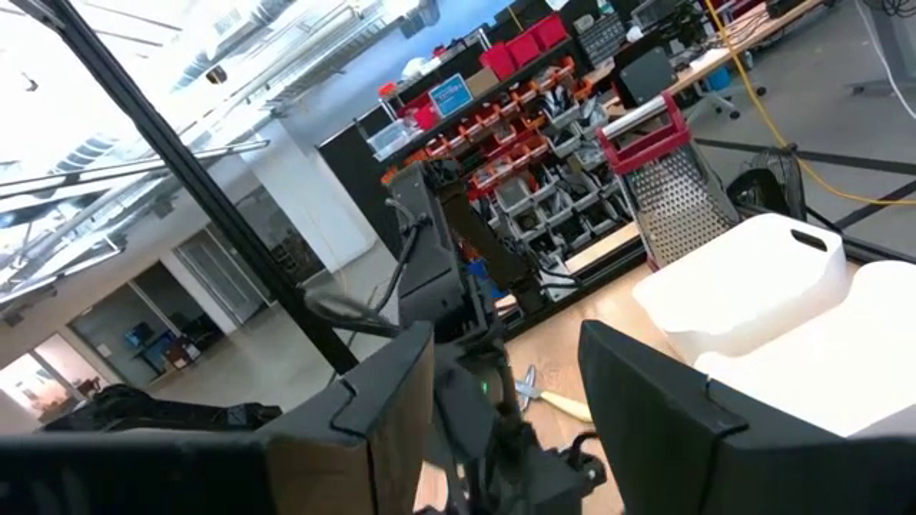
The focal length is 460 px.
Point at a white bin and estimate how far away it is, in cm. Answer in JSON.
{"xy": [754, 283], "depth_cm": 51.6}
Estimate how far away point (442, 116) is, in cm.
231.5
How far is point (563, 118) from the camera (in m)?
2.300
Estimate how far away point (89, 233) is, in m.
4.755
